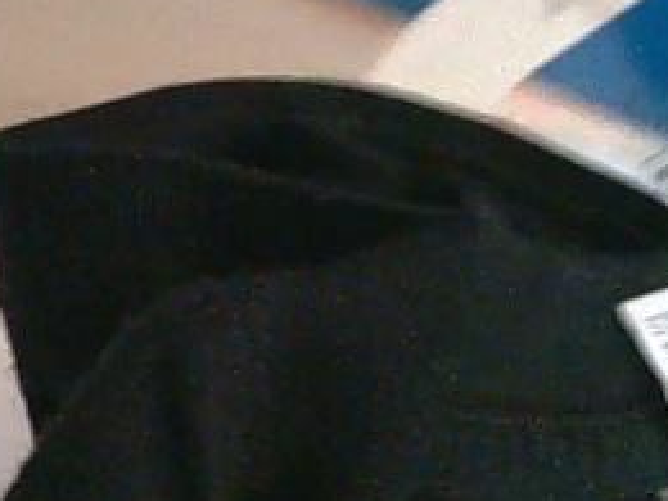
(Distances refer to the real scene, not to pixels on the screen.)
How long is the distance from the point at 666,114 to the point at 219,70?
0.390 meters

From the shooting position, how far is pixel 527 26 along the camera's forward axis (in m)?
0.534

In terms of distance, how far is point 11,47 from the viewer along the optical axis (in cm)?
38.0

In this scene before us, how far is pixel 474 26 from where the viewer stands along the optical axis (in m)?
0.512

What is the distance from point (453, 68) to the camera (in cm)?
54.3

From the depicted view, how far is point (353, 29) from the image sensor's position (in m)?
0.469

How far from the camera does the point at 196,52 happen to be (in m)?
0.434

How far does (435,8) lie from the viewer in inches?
18.98

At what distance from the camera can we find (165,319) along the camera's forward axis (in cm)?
7.5

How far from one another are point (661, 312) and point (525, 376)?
28mm

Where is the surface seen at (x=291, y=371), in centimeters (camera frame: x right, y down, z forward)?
(-0.4, 1.0, 8.3)

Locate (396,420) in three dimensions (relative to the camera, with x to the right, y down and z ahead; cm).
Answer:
(0.5, 1.5, 8.9)

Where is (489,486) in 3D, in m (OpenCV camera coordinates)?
(0.016, 0.025, 0.109)

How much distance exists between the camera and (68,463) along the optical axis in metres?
0.066
